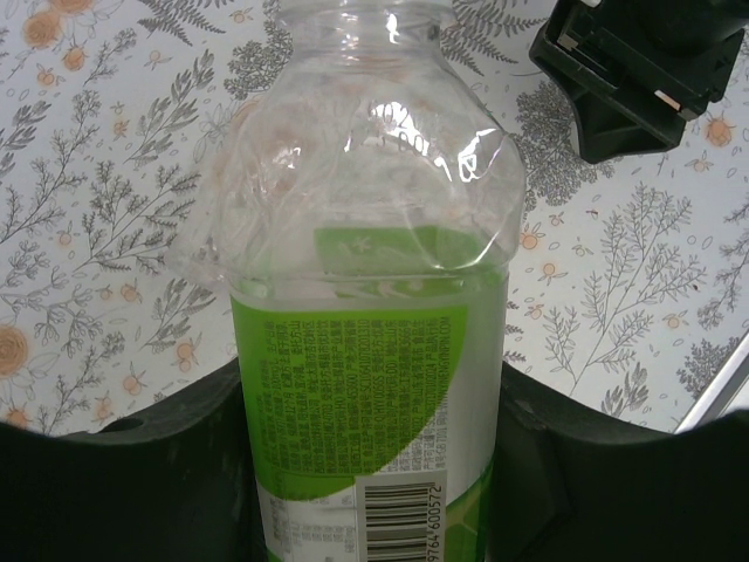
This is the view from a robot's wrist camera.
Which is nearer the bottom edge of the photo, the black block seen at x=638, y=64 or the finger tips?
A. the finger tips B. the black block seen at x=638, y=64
A.
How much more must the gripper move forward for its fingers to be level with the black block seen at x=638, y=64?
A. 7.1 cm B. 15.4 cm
B.
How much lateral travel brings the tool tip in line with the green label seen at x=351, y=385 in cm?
0.4 cm to the left
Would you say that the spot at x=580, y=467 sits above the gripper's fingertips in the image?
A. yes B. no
B.
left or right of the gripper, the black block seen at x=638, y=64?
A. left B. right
B.
